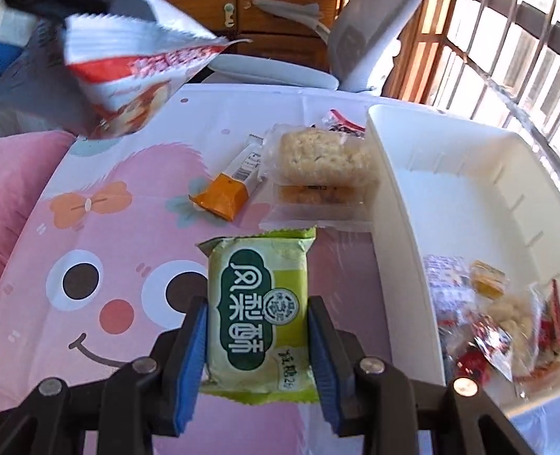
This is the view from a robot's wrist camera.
depth order the spot at <470, 288> vs the spot at <258, 323> - farther ... The spot at <470, 288>
the spot at <370, 268> depth (from camera) ... 30.1 centimetres
depth reading for the spot at <421, 49> ... 74.2 centimetres
lens-to-spot at <332, 272> distance ... 29.7 centimetres
range the spot at <421, 49> to the spot at <12, 37> ... 151.4 centimetres
